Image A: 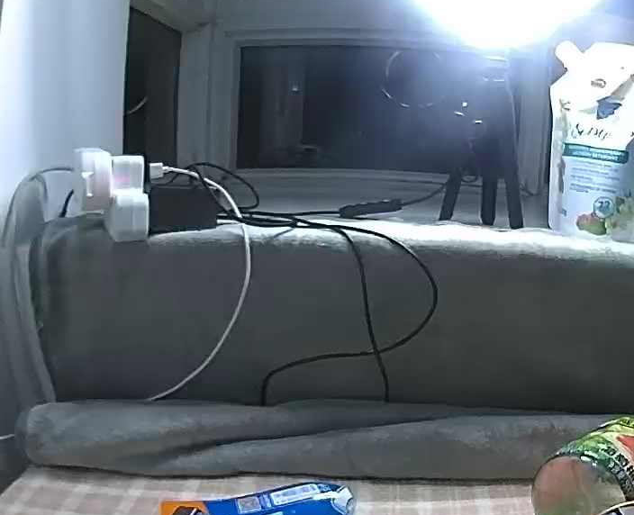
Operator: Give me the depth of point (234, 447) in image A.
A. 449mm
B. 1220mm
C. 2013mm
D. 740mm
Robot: A.
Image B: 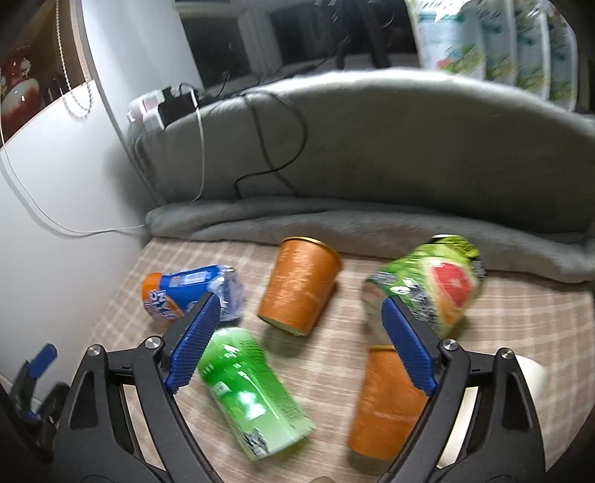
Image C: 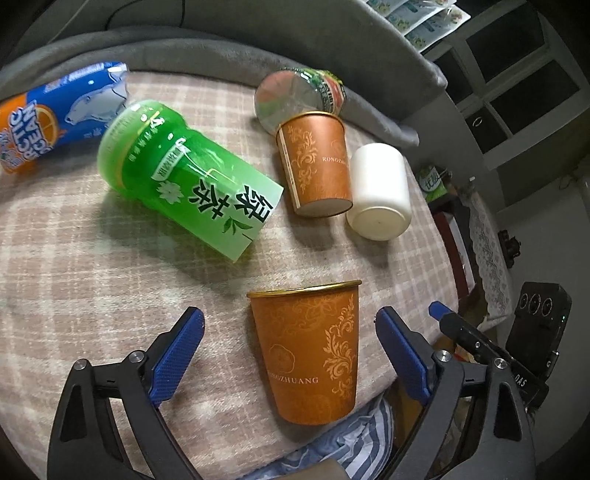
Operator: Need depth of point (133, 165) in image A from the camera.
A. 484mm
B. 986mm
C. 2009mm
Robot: A.
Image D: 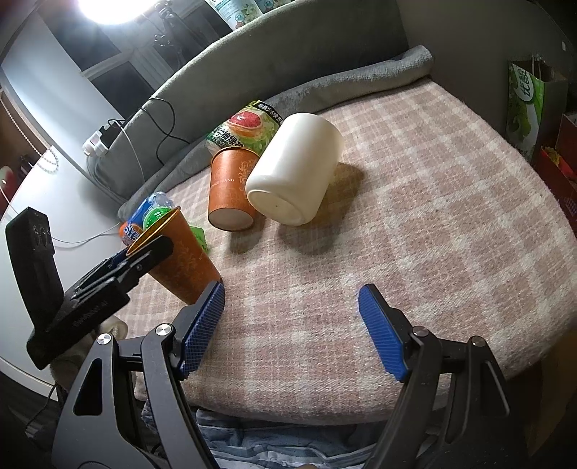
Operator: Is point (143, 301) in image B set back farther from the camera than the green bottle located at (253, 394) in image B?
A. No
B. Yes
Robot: B.
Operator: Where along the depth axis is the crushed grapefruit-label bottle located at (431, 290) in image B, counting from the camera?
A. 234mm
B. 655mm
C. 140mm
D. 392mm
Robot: C.
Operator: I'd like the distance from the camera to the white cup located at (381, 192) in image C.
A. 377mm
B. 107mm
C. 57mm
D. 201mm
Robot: D.
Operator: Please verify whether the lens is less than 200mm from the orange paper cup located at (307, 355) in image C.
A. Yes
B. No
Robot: A.
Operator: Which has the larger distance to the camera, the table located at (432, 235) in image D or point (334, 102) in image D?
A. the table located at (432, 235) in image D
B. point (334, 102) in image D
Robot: B.
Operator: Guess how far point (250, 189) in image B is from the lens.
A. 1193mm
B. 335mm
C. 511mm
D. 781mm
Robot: B.
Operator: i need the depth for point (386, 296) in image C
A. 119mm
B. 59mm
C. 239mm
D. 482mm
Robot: C.
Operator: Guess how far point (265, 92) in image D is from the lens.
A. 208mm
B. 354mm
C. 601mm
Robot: B.
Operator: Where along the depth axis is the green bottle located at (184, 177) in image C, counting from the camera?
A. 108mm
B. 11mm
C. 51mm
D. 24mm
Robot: A.
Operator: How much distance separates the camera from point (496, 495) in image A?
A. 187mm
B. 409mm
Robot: B.
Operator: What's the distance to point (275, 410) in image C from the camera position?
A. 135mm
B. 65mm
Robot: A.
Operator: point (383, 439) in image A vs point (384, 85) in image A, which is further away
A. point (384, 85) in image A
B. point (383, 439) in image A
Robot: A.
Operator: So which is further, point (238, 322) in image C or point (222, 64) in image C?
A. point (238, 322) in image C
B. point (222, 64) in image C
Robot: B.
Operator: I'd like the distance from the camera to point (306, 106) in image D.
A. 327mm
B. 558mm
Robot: A.
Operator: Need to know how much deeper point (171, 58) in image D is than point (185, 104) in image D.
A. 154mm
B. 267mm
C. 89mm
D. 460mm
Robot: D.
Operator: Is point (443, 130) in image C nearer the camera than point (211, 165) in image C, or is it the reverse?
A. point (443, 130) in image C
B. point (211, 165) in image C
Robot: B.
